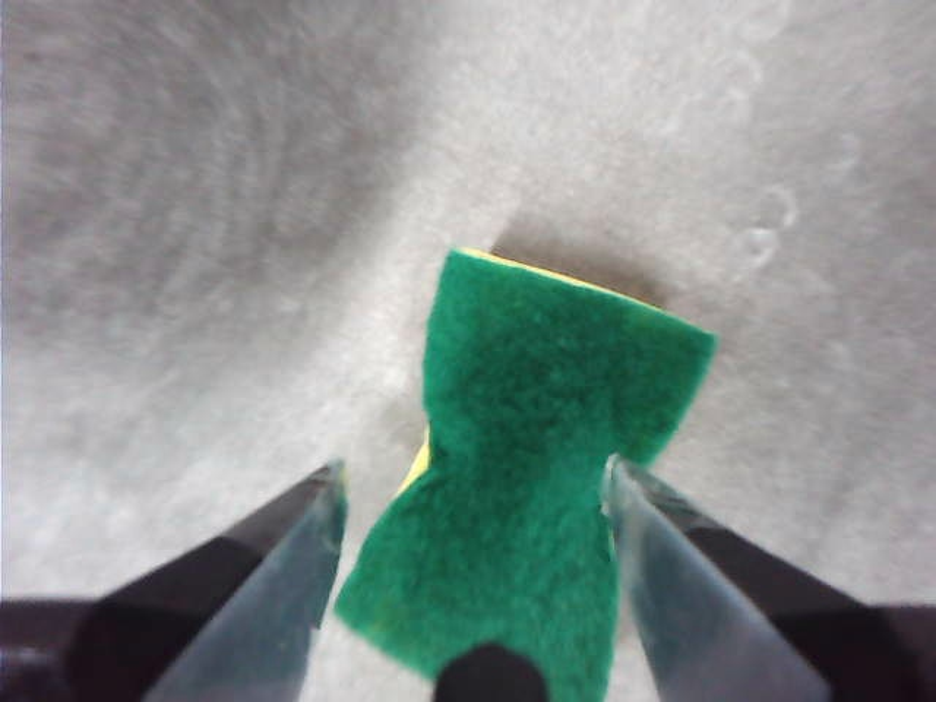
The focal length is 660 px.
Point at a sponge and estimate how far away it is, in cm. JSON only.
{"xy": [557, 373], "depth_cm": 15.4}
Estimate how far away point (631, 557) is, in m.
0.117
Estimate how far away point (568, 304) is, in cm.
15.6
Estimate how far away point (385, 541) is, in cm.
16.5
